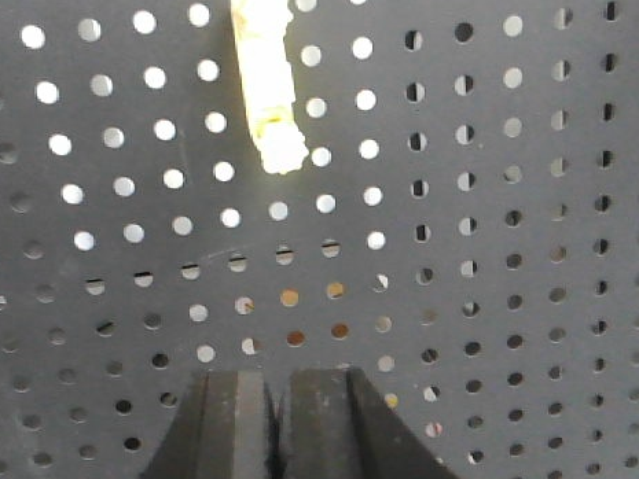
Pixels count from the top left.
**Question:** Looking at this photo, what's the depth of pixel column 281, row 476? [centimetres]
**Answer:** 9.0 cm

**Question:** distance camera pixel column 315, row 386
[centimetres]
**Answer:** 10.5 cm

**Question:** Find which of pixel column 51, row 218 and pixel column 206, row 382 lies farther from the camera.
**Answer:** Pixel column 51, row 218

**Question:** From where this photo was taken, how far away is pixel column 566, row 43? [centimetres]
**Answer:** 22.6 cm

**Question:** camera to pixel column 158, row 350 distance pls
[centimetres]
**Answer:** 23.2 cm

